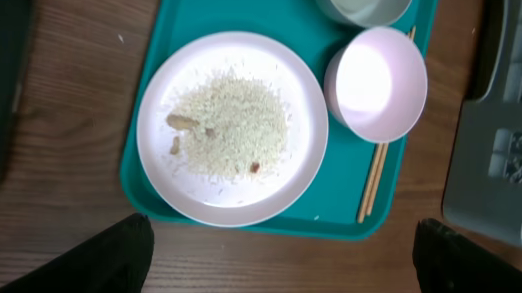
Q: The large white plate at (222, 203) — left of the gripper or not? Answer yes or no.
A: Yes
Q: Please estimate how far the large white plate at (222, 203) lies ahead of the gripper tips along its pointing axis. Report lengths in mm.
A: Approximately 180 millimeters
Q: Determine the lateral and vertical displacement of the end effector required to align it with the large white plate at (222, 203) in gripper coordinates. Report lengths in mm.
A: Left by 62 millimeters, then down by 147 millimeters
